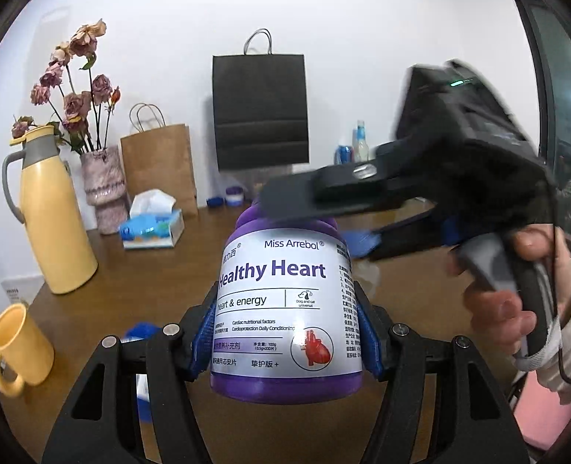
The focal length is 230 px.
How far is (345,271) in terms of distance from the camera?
97 mm

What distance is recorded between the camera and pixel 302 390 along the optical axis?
61 millimetres

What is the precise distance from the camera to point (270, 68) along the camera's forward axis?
48.7 cm

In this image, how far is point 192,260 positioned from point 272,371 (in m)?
0.38

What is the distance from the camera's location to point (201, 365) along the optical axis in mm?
70

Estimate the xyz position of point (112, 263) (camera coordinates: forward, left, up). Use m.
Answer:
(0.379, 0.368, -0.070)

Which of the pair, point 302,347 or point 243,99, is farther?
point 243,99

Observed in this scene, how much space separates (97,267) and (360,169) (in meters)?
0.52

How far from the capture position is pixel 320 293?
0.268 ft

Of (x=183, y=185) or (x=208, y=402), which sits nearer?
(x=208, y=402)

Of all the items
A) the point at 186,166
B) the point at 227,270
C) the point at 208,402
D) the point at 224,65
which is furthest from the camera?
the point at 186,166

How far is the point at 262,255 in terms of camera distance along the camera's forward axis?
9.0 cm

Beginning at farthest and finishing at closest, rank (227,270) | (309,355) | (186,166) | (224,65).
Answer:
(186,166) > (224,65) > (227,270) > (309,355)

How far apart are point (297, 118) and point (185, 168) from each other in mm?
338

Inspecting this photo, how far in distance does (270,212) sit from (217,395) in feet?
0.67

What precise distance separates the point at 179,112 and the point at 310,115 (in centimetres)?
43.1

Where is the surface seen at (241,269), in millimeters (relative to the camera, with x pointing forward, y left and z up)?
(91, 18, -15)

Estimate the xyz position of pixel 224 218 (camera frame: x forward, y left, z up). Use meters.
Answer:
(0.595, 0.164, 0.036)

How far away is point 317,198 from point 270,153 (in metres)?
0.54

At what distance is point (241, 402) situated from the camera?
173 mm

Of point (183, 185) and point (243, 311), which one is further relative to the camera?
point (183, 185)

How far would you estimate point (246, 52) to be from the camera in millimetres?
532

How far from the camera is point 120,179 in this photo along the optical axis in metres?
0.50
